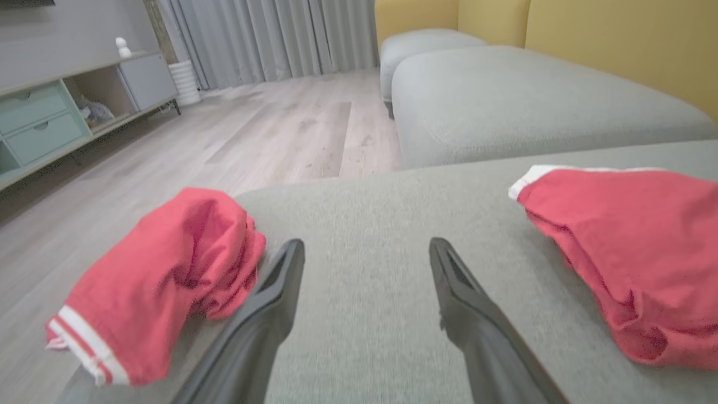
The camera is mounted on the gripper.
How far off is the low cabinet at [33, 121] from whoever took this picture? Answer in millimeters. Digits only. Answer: 1531
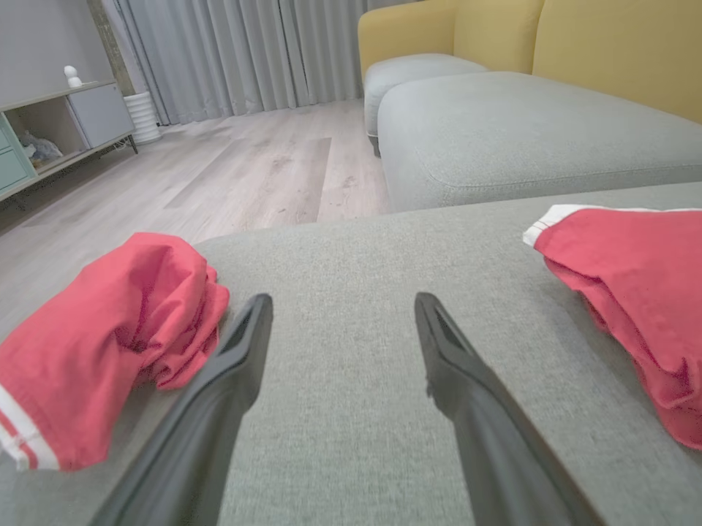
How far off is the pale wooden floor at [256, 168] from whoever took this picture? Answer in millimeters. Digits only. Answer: 1929
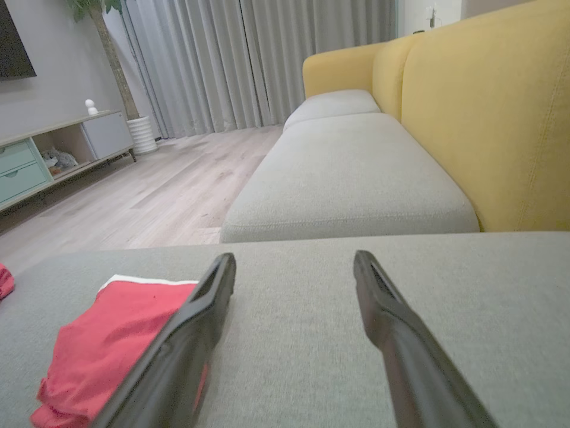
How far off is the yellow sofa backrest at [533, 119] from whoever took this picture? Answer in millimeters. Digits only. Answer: 459
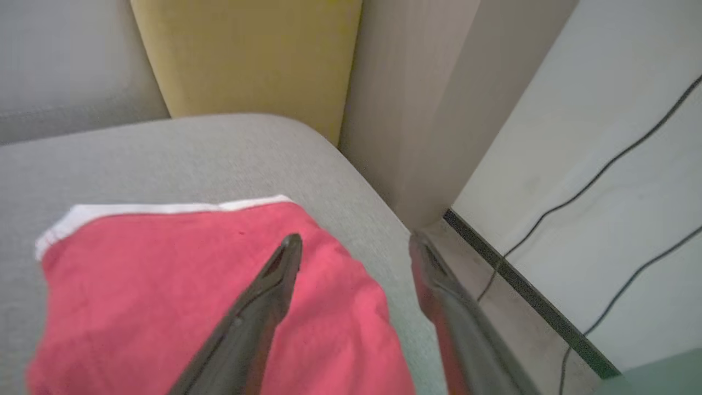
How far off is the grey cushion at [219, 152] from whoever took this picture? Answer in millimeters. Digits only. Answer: 290
